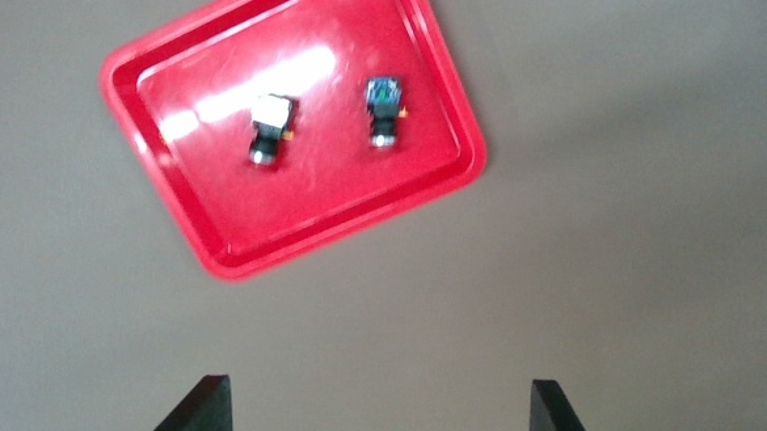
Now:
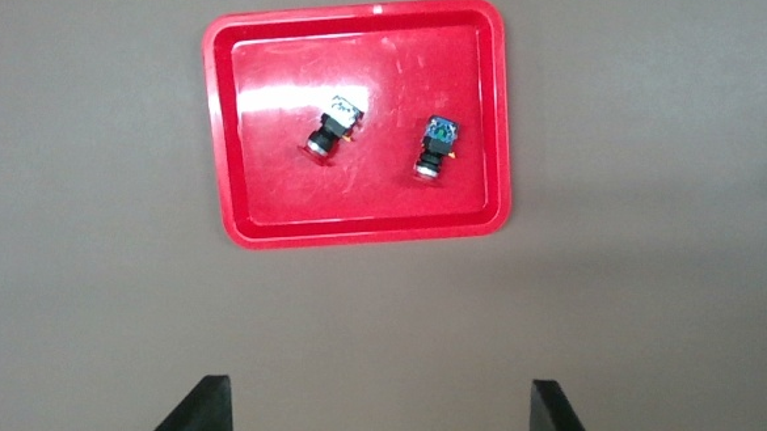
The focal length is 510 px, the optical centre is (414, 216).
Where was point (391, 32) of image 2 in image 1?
[291, 2]
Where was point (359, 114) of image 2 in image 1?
[293, 103]
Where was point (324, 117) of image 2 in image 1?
[255, 123]
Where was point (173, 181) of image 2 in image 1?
[140, 238]
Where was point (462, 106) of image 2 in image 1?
[396, 55]
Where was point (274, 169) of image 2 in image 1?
[231, 191]
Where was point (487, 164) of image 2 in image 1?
[445, 107]
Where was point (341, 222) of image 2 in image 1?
[318, 221]
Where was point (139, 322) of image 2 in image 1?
[167, 381]
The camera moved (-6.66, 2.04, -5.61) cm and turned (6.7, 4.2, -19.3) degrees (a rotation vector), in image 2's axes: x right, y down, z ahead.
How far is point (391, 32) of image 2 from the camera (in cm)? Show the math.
Match in image 1: (291, 2)
Lens distortion: small
Without the rotation = (291, 2) rotated by (-6.7, -4.2, 19.3) degrees = (324, 32)
Shift in x = 324 - 391 = -67 px
Pixels from centre = 324 - 414 = -90 px
Depth = (focal length · move right - pixels from centre · move ahead) / shift = (510 · (-6.66) - (-90) · (-5.61)) / (-67) = (-3396.6 - 504.9) / (-67) = -3901.5 / (-67) = 58.2 cm
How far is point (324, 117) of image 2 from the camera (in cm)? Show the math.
Match in image 1: (255, 123)
Lens distortion: small
Without the rotation = (255, 123) rotated by (-6.7, -4.2, 19.3) degrees = (248, 128)
Shift in x = 248 - 324 = -76 px
Pixels from centre = 248 - 414 = -166 px
Depth = (focal length · move right - pixels from centre · move ahead) / shift = (510 · (-6.66) - (-166) · (-5.61)) / (-76) = (-3396.6 - 931.26) / (-76) = -4327.86 / (-76) = 56.9 cm
